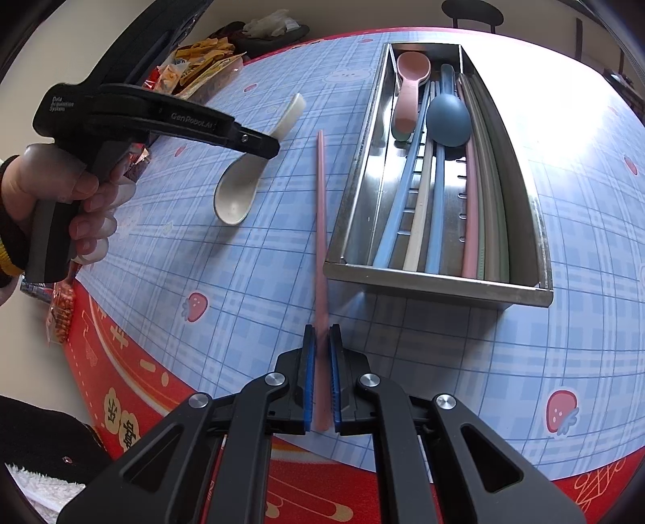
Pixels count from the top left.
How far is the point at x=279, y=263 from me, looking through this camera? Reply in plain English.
In camera coordinates, the point at x=279, y=263 has a depth of 16.1 cm.
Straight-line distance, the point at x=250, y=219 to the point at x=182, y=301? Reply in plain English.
The direct distance between the point at x=250, y=219 and the point at x=182, y=301 works out to 8.9 cm.
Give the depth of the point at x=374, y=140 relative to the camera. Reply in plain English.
Looking through the camera, the point at x=374, y=140 is about 13.0 cm away.
